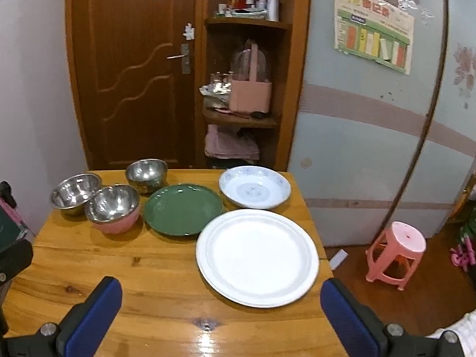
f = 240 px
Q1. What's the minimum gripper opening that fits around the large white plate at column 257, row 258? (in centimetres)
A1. 22.9

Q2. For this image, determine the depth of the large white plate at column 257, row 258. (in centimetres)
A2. 43.8

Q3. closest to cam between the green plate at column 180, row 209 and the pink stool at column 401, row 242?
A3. green plate

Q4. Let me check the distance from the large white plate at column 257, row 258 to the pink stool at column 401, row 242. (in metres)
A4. 1.008

